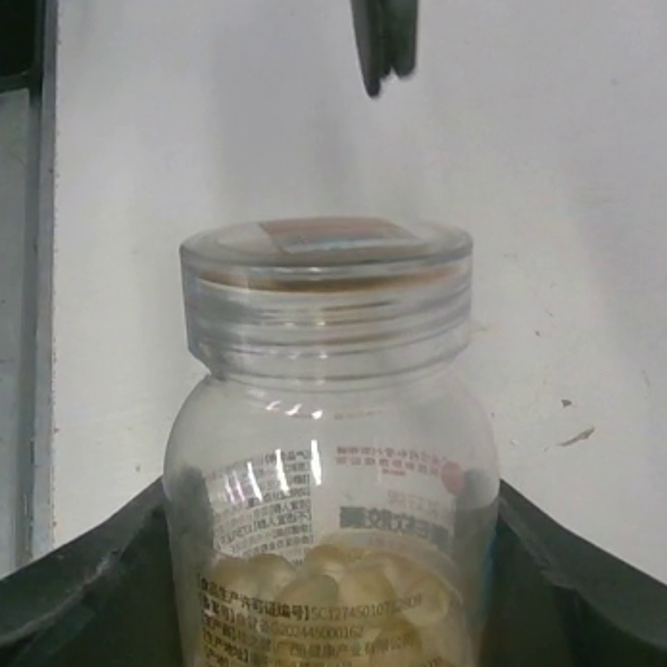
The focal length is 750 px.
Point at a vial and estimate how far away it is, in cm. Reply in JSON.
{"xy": [333, 466], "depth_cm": 10.0}
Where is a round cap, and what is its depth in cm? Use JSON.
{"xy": [316, 298], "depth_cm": 9.1}
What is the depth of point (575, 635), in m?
0.080
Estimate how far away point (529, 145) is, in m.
0.380
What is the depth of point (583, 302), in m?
0.341
